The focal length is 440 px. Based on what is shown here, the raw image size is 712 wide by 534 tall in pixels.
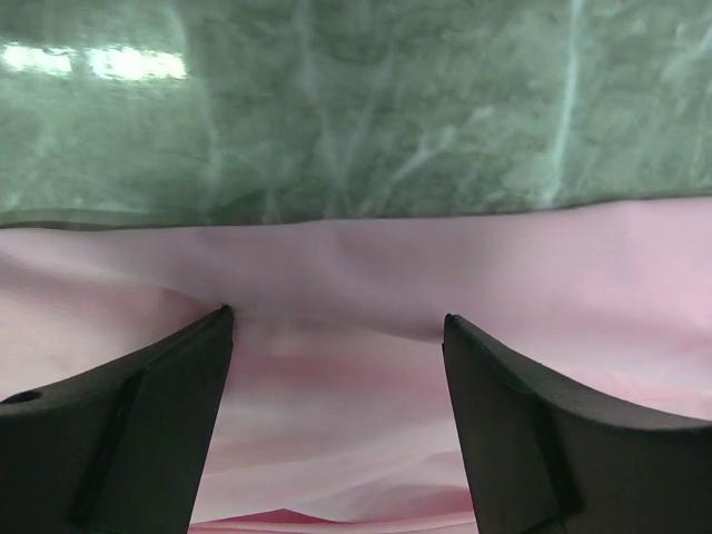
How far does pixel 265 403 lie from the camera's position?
164 millimetres

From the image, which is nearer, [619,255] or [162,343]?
[162,343]

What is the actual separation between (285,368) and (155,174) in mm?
82

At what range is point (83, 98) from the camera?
0.119 meters

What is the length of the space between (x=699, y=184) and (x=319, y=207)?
0.161 m

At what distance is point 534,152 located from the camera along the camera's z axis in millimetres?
157

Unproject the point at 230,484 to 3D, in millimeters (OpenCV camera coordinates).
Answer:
(-48, 84, 169)

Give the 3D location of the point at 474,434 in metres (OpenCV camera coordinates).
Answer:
(0.031, 0.042, 0.111)

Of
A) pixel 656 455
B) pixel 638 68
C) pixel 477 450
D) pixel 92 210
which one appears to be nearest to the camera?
pixel 656 455

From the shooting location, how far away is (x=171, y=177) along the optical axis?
13.2cm

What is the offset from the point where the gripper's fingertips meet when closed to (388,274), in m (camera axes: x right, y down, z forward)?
(0.019, -0.016, 0.011)

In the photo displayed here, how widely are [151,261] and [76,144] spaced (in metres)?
0.039

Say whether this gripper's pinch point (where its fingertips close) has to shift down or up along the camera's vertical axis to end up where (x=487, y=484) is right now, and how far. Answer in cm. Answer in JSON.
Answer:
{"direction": "down", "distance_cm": 3.2}

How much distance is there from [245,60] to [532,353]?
161mm

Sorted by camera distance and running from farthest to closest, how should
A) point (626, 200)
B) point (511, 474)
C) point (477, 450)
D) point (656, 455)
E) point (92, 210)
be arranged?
point (626, 200), point (92, 210), point (477, 450), point (511, 474), point (656, 455)

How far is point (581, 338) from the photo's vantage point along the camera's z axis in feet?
0.646

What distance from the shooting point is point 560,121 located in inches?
6.10

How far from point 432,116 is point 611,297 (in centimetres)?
12.0

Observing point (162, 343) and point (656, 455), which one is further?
point (162, 343)

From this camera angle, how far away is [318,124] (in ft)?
0.446

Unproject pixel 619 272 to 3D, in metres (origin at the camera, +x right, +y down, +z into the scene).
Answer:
(0.116, 0.001, 0.189)

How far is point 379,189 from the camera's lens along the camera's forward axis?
5.87 inches

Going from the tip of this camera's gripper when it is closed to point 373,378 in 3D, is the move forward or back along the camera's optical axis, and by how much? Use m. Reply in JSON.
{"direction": "forward", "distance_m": 0.024}

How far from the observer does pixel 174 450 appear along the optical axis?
10.3 cm

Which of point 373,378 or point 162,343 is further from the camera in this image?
point 373,378

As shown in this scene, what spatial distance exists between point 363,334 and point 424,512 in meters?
0.113

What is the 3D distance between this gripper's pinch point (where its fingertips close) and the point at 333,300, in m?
0.010
